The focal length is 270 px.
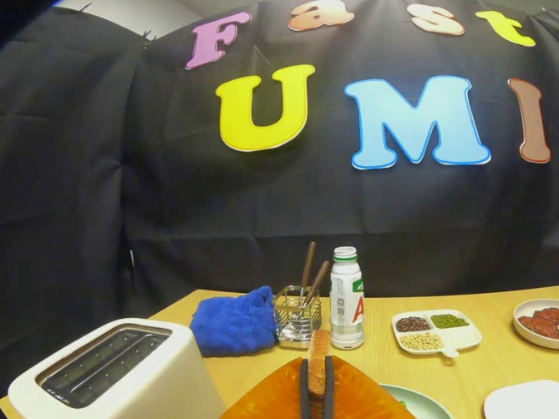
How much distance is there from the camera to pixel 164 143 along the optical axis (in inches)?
34.12

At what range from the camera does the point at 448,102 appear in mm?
554

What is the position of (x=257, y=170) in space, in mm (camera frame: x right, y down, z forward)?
(-61, -124, 750)

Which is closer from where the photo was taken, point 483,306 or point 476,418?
point 476,418

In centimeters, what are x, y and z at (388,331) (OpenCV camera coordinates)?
(20.9, 26.9, 44.8)

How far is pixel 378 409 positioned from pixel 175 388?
0.589 feet

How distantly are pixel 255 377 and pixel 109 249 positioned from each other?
800mm

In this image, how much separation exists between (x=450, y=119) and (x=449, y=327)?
21.93 inches

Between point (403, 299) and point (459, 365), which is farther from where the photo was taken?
point (403, 299)

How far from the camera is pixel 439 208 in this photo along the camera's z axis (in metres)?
0.58

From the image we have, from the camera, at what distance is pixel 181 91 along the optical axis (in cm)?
85.6

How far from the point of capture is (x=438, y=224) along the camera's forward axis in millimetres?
581

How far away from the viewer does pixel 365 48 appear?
64.0 centimetres

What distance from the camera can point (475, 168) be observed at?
541 millimetres

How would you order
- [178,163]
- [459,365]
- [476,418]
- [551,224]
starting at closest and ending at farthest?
1. [476,418]
2. [459,365]
3. [551,224]
4. [178,163]

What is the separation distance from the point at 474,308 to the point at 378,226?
12.96 inches

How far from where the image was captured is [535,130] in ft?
1.53
